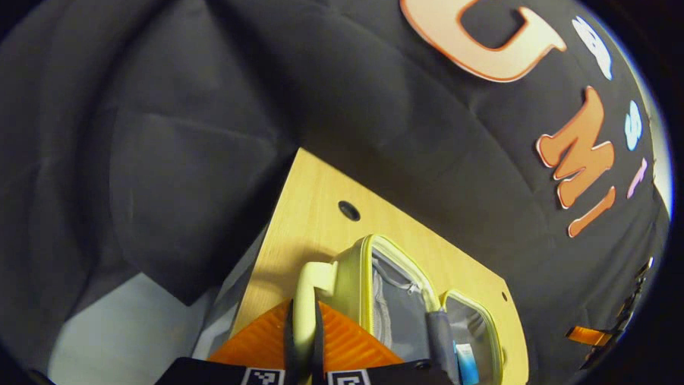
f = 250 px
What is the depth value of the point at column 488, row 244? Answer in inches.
29.9
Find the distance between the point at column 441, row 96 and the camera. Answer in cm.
44.8
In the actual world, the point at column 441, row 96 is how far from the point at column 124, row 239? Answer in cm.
99.2
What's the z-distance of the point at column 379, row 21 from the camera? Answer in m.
0.350
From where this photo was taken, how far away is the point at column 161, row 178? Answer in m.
0.473
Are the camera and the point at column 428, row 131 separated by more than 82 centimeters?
No.
